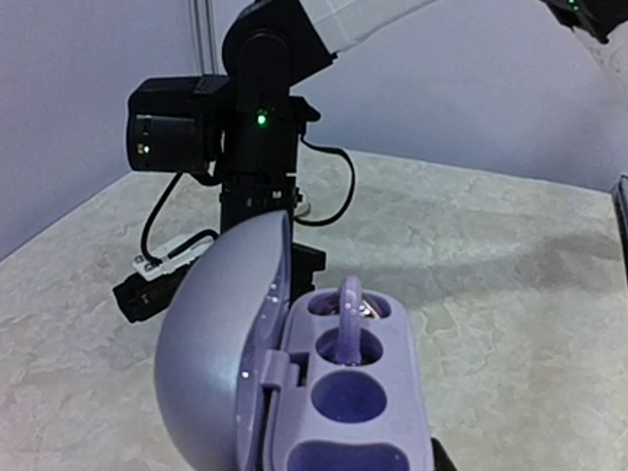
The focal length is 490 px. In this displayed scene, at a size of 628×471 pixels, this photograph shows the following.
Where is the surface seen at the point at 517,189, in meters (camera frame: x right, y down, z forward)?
(0.281, -0.063, 0.643)

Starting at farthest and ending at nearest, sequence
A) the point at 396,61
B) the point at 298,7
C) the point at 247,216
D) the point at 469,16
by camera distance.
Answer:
1. the point at 396,61
2. the point at 469,16
3. the point at 247,216
4. the point at 298,7

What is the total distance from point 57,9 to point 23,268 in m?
0.338

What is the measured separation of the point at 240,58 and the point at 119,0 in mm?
486

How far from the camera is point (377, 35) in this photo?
718 mm

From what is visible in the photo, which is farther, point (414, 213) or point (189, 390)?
point (414, 213)

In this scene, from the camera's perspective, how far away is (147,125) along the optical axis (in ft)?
1.085

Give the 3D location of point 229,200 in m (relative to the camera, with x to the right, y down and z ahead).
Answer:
(-0.061, -0.025, 0.352)

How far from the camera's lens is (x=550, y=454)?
30.7 centimetres

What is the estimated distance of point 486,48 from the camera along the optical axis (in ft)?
2.143

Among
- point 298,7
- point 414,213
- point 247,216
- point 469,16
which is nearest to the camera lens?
point 298,7

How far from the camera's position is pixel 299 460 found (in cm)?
7.0

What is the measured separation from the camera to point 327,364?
0.087 meters

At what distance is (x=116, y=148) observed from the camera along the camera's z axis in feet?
2.358

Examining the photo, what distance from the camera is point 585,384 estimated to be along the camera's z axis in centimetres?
35.5

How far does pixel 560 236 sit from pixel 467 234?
0.378ft

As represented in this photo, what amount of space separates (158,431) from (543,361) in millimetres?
319

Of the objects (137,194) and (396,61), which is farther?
(396,61)

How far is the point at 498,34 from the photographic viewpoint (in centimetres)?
63.5

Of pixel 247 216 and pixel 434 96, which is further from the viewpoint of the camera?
pixel 434 96

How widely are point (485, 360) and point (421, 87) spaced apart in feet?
1.566

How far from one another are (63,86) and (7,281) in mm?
273

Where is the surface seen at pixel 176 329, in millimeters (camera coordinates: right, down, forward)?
(-20, 14, 69)
